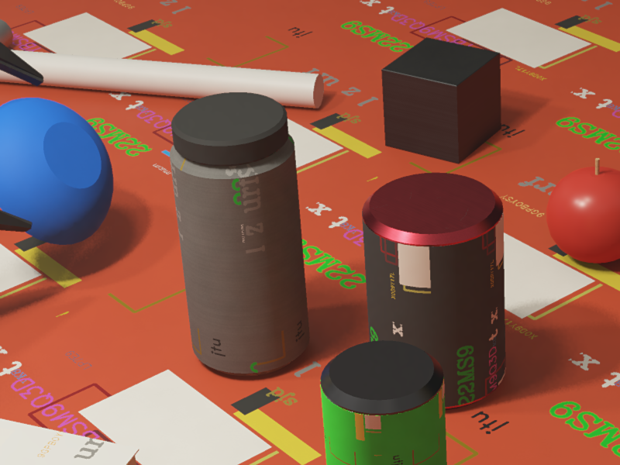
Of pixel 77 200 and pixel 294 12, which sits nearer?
pixel 77 200

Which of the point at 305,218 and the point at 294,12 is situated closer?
the point at 305,218

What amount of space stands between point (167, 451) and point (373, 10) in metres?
0.586

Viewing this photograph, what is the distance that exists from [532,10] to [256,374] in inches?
20.87

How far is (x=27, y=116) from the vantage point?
1.082 metres

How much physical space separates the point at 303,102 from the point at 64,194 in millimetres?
266

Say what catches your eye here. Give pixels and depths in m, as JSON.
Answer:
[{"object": "bowl", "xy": [53, 170], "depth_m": 1.071}, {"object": "can", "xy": [439, 277], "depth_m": 0.924}]

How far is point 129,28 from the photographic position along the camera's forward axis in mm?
1448

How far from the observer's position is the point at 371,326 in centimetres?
97.0

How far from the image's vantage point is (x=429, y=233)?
3.007 feet

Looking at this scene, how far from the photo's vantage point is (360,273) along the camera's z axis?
1098mm

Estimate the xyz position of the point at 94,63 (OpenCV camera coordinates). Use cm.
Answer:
(-16.0, -12.5, 133.5)

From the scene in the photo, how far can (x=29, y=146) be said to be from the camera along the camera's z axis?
1.070 m

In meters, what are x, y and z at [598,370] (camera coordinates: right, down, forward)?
(0.159, 0.076, 0.993)

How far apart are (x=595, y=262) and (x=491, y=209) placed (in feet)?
0.548

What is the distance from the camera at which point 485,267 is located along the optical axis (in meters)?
0.933

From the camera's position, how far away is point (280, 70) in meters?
1.359

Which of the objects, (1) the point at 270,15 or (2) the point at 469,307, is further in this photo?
(1) the point at 270,15
